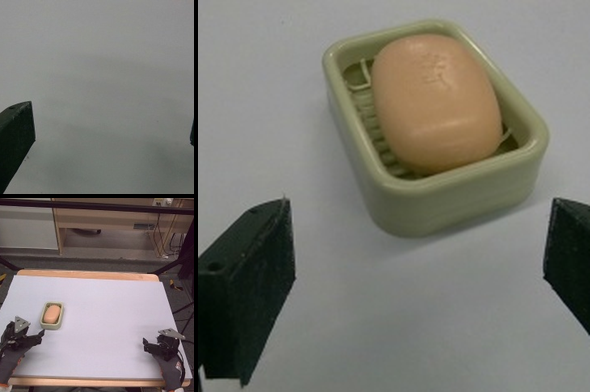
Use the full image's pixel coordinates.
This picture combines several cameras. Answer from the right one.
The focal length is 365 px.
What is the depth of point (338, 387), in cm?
13.8
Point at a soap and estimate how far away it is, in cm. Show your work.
Position in the image: (436, 92)
Endpoints: (377, 117), (492, 84)
Apparent size = sqrt((492 - 377)^2 + (117 - 84)^2) = 120 px
Physical size ≈ 5.7 cm
Depth = focal length * physical size / apparent size = 365 * 5.7 / 120 = 17.3 cm
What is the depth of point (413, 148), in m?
0.162
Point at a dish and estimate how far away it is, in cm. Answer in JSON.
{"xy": [444, 201], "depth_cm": 15.8}
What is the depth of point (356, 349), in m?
0.146
